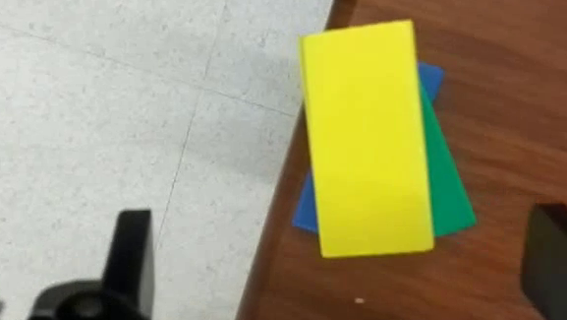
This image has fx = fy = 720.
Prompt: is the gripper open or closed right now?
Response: it's open, with its two dark fingers spread wide apart.

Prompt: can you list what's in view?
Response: there's a yellow block, a green block and a blue block stacked on a brown wooden surface, a pale tiled floor, and the dark gripper fingers.

Prompt: What's the camera's distance to the green block located at (447,185)? In inches, please.
Response: 7.9

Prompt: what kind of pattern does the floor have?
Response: it's pale tile with small speckles and thin seam lines.

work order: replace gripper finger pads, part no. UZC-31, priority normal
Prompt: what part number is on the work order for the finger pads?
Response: the part number is UZC-31.

Prompt: The green block located at (447,185) from the yellow block located at (368,140), distance? In inches, please.
Response: 1.1

